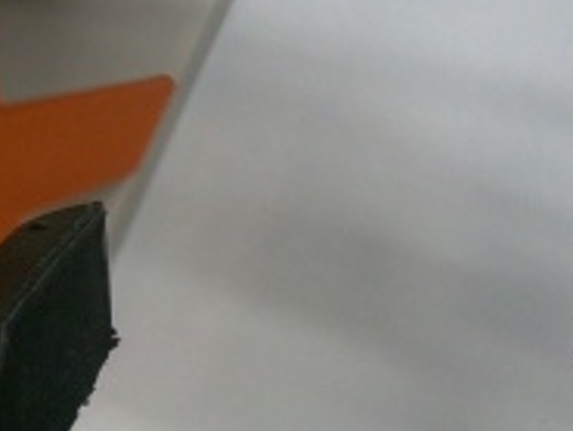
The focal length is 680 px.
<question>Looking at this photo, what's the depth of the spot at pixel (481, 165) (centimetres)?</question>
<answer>Roughly 23.3 centimetres</answer>
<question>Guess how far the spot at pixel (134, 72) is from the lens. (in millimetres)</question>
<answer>Roughly 257 millimetres</answer>
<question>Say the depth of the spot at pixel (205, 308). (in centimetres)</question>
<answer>Roughly 23.2 centimetres</answer>
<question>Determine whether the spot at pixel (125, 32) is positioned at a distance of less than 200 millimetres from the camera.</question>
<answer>No</answer>
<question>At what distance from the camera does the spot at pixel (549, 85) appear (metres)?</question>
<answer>Roughly 0.238 metres</answer>
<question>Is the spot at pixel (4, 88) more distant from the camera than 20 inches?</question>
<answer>No</answer>
